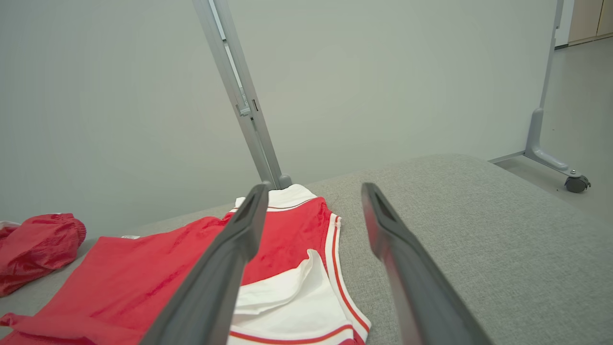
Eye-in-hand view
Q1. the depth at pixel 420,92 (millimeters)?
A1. 677

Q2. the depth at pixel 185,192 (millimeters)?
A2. 708

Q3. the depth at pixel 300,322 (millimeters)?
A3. 212

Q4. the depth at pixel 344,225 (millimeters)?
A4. 324

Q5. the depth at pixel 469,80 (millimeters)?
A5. 687

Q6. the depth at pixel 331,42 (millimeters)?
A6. 573

